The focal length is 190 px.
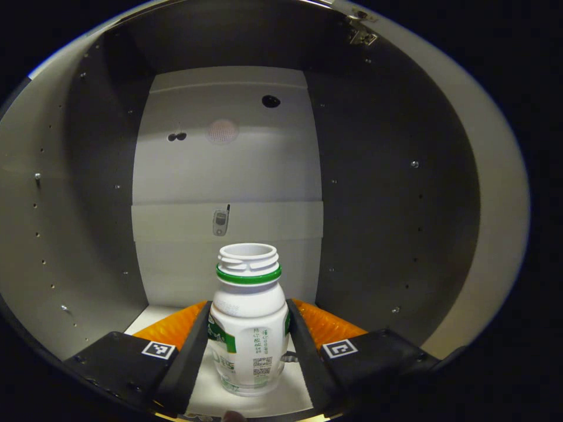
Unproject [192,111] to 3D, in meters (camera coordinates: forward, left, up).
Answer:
(0.290, 0.164, 0.225)

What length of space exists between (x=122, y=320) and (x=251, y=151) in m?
0.411

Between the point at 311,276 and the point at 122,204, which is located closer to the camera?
the point at 122,204

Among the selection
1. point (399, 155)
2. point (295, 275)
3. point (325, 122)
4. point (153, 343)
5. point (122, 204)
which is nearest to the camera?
point (153, 343)

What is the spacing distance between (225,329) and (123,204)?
290 millimetres

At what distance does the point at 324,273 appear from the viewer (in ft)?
1.078

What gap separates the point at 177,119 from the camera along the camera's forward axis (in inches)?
11.09

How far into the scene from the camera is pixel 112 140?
0.183m

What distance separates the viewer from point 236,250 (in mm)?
116

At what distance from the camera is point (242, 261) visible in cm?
9.5

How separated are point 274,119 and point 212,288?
15.33 inches

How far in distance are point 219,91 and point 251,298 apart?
1.362 ft

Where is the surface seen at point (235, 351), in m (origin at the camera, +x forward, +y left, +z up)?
(0.084, 0.023, -0.101)

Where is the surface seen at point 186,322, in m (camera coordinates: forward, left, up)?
(0.090, 0.057, -0.083)

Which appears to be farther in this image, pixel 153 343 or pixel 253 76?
pixel 253 76

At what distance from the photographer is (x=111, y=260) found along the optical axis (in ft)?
0.608

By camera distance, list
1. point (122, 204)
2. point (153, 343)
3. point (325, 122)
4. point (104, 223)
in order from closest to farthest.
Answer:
point (153, 343) < point (104, 223) < point (122, 204) < point (325, 122)

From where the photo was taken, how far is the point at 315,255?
1.160 ft

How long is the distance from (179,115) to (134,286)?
1.254 feet

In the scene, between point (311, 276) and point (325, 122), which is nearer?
point (325, 122)

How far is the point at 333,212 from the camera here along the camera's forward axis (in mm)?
307

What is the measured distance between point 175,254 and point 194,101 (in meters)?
0.346

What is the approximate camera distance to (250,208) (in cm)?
32.0
